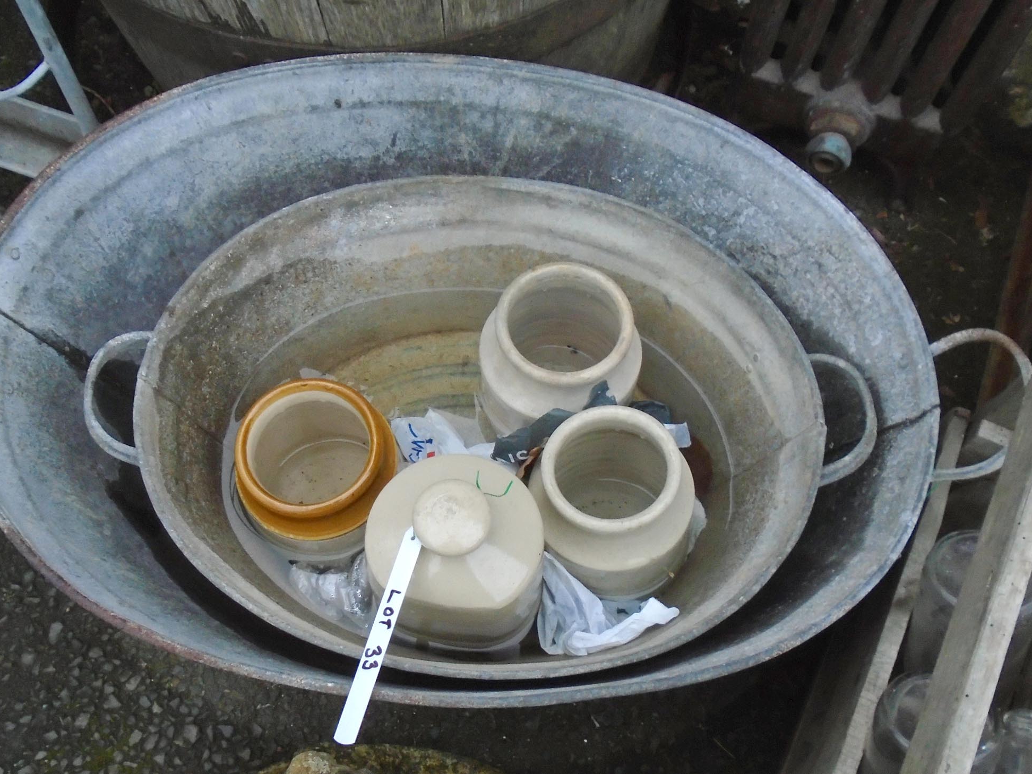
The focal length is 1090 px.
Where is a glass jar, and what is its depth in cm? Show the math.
Pixel: (943, 608)
Edges: (924, 564), (1020, 669)
Apparent size = sqrt((1020 - 924)**2 + (669 - 564)**2) = 142 px
Physical size ~ 12.3 cm
Distance from the camera = focal length * physical size / apparent size = 1090 * 12.3 / 142 = 94.4 cm
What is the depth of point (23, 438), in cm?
87.0
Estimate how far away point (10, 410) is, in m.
0.873
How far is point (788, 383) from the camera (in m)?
0.883
